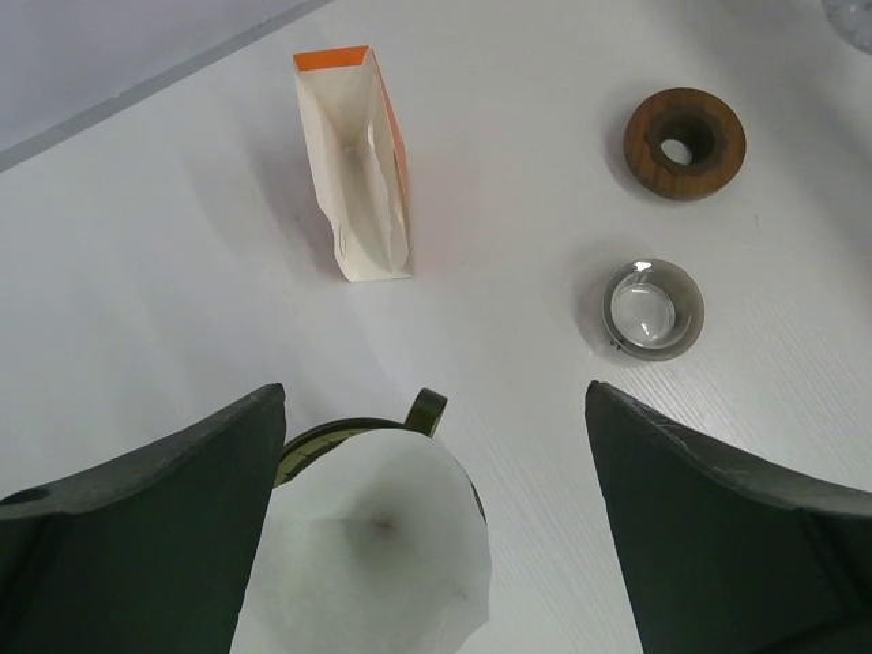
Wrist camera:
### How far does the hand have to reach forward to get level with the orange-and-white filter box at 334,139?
About 30.3 cm along the axis.

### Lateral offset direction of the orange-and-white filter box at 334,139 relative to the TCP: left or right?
Left for the orange-and-white filter box at 334,139.

